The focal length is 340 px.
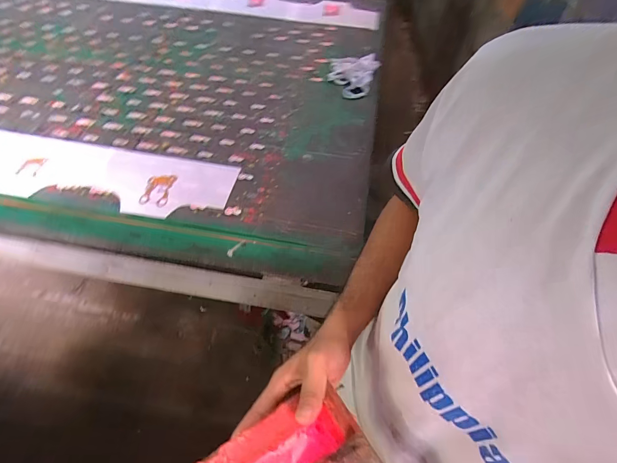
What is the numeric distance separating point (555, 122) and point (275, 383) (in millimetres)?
349

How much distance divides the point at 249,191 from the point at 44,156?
51.3 centimetres

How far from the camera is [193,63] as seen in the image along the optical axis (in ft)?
3.51

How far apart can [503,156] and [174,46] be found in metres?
1.21

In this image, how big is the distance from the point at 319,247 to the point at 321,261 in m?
0.03

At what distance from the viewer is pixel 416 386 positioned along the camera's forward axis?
0.983 feet

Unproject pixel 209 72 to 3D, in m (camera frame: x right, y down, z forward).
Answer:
(-0.300, -0.482, 1.037)

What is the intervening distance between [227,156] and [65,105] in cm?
51.3

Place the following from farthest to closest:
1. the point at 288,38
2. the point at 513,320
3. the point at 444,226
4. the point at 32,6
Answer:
the point at 32,6 > the point at 288,38 > the point at 444,226 > the point at 513,320

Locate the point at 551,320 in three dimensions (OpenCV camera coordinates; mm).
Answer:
(133, 49, 187)

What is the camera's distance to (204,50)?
1109mm

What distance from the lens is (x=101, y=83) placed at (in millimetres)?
1014

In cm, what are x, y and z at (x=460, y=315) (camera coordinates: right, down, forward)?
(10.4, 5.8, 23.4)

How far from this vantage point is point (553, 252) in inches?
7.18

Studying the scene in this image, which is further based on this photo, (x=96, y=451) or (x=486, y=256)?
(x=96, y=451)

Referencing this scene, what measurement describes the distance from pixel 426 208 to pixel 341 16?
127.9 cm

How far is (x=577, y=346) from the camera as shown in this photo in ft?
0.58

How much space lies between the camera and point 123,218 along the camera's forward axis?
0.72 m

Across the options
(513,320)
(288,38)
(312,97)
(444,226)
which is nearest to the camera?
(513,320)

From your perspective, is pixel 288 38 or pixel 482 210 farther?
pixel 288 38

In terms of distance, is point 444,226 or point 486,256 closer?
point 486,256

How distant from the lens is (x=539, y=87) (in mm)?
200

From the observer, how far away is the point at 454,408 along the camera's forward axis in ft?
0.88
